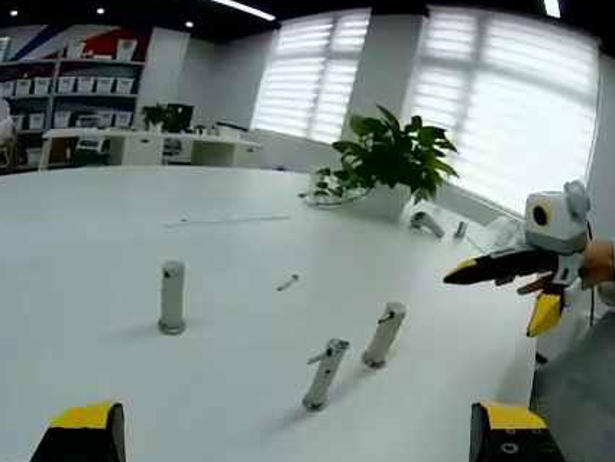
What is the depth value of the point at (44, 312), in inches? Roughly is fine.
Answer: About 8 inches
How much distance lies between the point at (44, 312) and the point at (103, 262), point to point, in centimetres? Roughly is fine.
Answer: About 12 centimetres
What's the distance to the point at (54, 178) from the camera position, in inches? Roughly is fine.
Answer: About 25 inches
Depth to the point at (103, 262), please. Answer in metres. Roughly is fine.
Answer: About 0.32 metres
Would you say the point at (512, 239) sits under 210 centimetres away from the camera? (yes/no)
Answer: Yes
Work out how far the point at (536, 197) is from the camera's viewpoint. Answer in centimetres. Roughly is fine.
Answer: About 28 centimetres
